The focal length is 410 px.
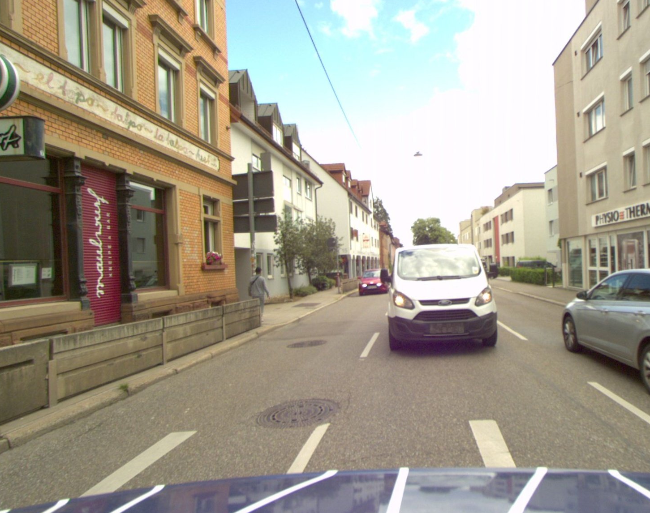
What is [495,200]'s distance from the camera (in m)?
63.0

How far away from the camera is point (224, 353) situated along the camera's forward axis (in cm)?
895

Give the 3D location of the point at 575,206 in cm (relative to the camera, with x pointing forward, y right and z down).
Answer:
(1727, 1179, -238)

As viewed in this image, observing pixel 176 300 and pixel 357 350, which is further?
pixel 176 300

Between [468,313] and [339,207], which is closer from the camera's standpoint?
[468,313]

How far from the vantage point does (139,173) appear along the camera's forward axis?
1001 centimetres

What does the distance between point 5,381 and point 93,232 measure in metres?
4.56

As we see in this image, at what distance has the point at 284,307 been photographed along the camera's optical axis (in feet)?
62.4

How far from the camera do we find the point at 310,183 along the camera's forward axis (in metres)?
32.5

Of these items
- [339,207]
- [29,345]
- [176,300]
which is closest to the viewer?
[29,345]

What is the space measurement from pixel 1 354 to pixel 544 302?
612 inches

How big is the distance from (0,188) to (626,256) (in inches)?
666

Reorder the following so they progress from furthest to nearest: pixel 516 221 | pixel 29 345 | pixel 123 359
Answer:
1. pixel 516 221
2. pixel 29 345
3. pixel 123 359

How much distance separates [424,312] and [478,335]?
1018mm

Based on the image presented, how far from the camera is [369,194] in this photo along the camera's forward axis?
5729 centimetres

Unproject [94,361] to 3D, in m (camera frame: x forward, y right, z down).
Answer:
(6.14, -2.96, 1.42)

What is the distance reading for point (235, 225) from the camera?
14992 millimetres

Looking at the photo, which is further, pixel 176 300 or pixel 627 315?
pixel 176 300

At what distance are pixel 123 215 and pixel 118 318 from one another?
215 cm

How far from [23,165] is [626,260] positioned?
54.0ft

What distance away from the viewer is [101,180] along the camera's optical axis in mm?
9295

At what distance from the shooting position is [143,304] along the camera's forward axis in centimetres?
995

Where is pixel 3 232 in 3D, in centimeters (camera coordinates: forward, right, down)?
(858, -553, -41)
